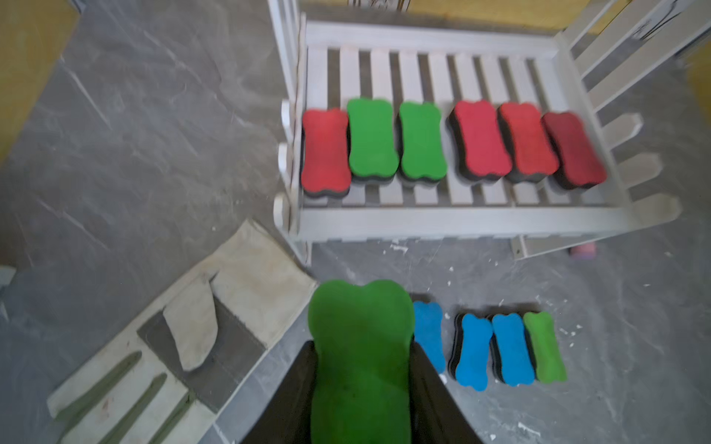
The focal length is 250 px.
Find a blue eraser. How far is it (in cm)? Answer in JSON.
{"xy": [514, 366], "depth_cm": 28.2}
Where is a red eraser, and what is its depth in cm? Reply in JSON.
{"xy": [327, 170], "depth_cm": 18.7}
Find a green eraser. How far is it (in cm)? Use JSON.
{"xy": [551, 372], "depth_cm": 28.1}
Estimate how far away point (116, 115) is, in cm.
35.4
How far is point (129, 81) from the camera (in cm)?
37.4
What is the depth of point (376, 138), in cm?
20.0
